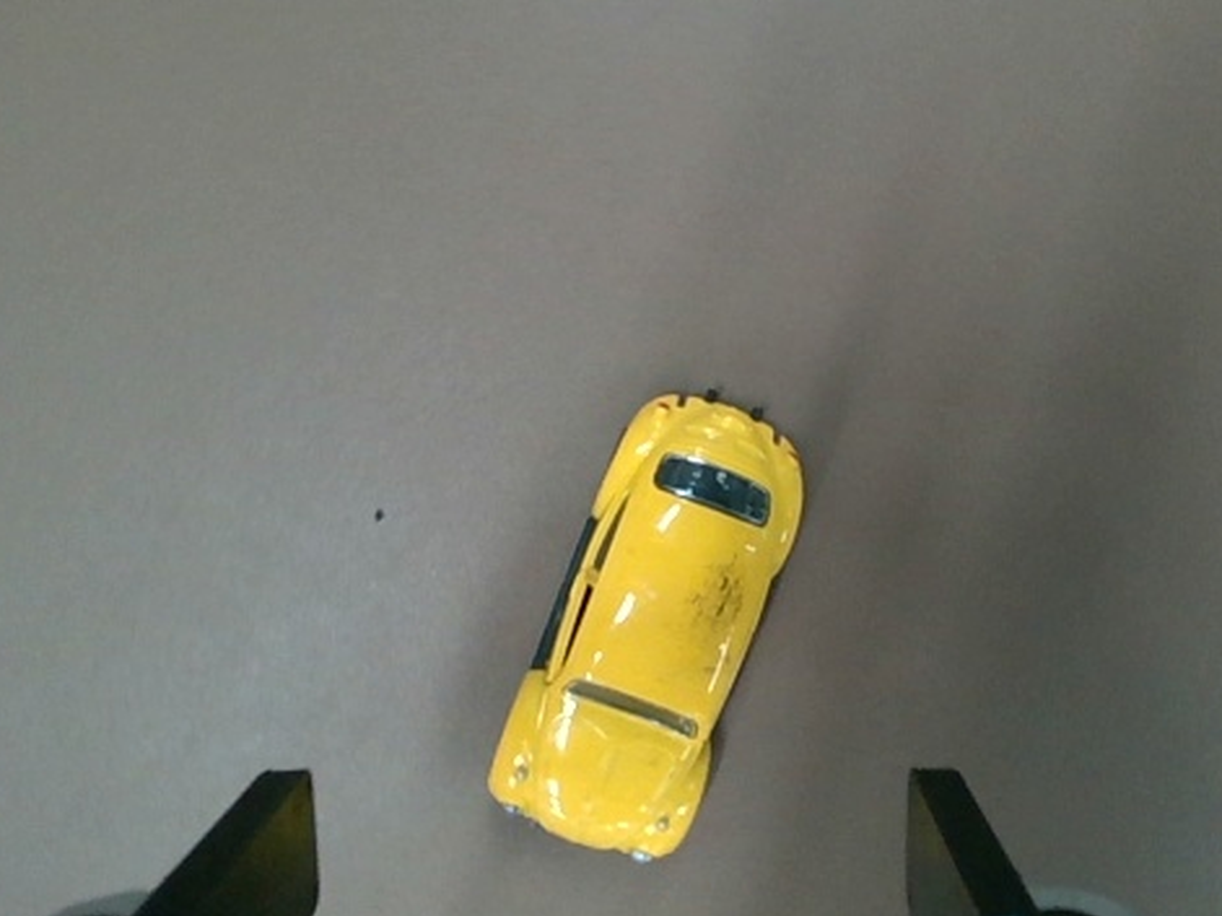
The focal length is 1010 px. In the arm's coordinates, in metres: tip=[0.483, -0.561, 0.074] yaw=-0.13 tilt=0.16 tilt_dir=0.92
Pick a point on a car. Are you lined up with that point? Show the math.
Car: at (649, 616)
Where the gripper would land: (611, 705)
Error right in the picture: about 0.009 m
Error up in the picture: about 0.019 m
Picture right, in the arm's axes = (cos(yaw), sin(yaw)) = (cos(-0.13), sin(-0.13)) = (0.992, -0.130)
Picture up, in the arm's axes = (-sin(yaw), cos(yaw)) = (0.130, 0.992)
Move = error right * picture right + error up * picture up = 0.009 * (0.992, -0.130) + 0.019 * (0.130, 0.992) = (0.011, 0.018) m
Goal = tip + move = (0.483, -0.561) + (0.011, 0.018) = (0.494, -0.543) m
Distance to move = sqrt(0.011^2 + 0.018^2) = 0.021 m
Lined up (within 0.02 m)? 0.021 >= 0.02, so no
